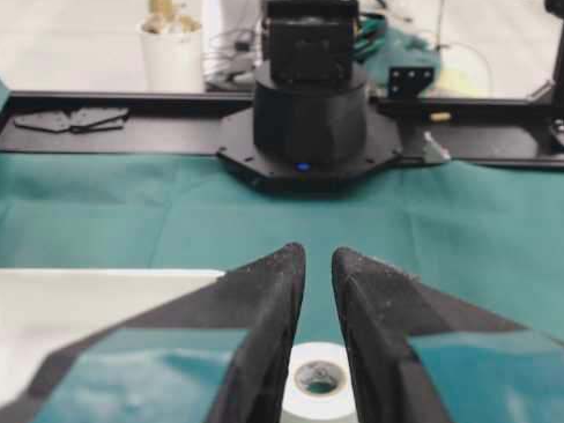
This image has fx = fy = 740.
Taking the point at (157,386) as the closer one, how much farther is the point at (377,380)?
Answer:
3.3 cm
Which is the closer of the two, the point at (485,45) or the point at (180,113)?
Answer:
the point at (180,113)
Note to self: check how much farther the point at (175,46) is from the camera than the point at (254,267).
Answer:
185.5 cm
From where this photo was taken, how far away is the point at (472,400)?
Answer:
8.7 cm
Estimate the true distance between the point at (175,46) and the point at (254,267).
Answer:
193.0 cm
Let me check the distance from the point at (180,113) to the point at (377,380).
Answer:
84.7 cm
